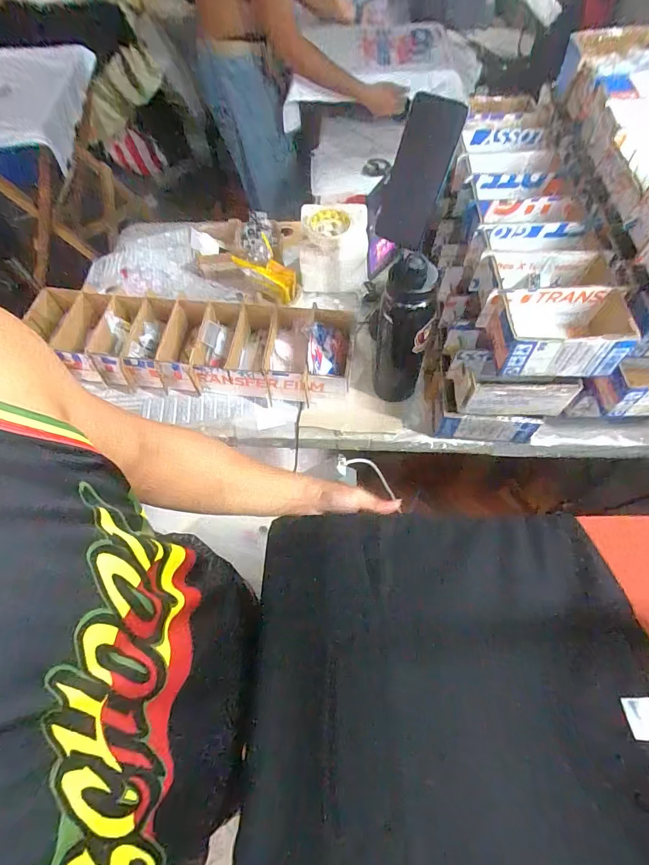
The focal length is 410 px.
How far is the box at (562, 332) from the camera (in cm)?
55.6
